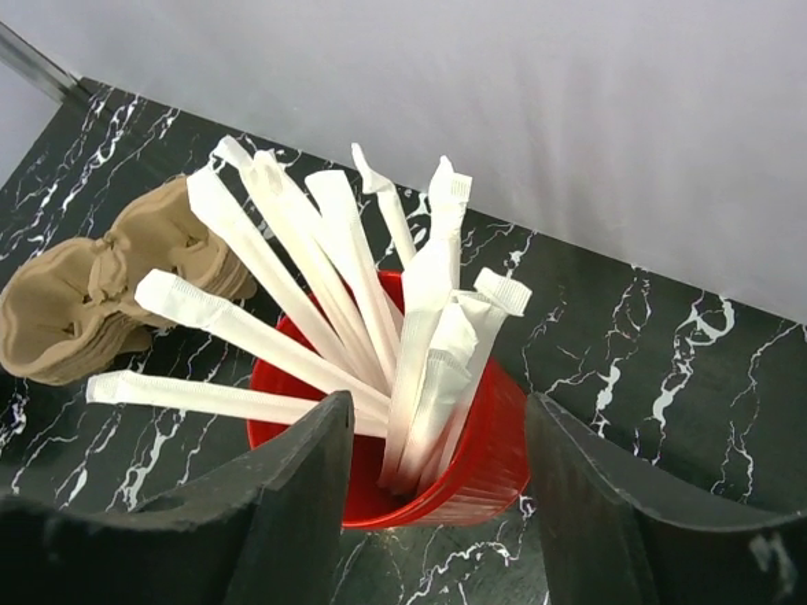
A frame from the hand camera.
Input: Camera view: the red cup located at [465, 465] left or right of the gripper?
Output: right
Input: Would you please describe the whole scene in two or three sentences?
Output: A red cup filled with paper-wrapped, straw-like sticks stands on a dark, marble-patterned surface with white veins. To its left is a stack of brown moulded trays that look like drink carriers, and a plain pale wall is behind. Two dark gripper fingers reach in from the bottom of the picture.
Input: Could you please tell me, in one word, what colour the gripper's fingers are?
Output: Black
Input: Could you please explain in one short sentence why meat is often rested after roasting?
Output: Resting helps the meat keep more of its juices when it is sliced.
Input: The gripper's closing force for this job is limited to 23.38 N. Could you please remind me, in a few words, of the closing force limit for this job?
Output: 23.38 N
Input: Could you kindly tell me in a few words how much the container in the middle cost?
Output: Sorry, the photo can't show that.
